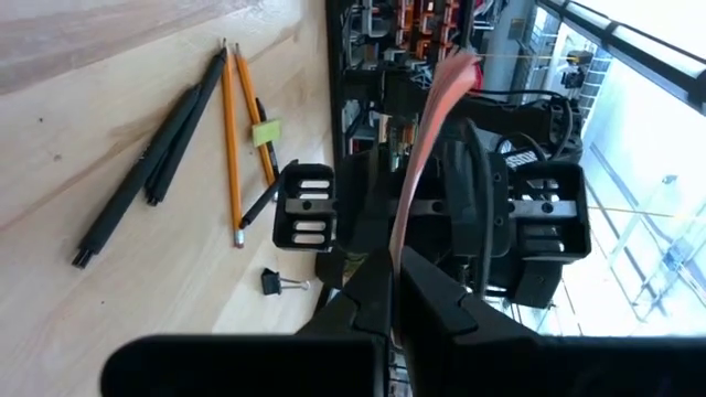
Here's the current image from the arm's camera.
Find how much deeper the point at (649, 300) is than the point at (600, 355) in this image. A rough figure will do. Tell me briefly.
115 in farther.

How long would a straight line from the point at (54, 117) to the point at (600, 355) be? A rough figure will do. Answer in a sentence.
It's about 8 in.

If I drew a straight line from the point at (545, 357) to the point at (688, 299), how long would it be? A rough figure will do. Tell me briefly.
Somewhere around 142 in.

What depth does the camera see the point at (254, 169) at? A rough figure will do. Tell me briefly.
15 in or so.

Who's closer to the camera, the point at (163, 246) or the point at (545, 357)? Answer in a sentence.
That would be the point at (545, 357).

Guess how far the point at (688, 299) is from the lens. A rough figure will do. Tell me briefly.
Estimated at 102 in.

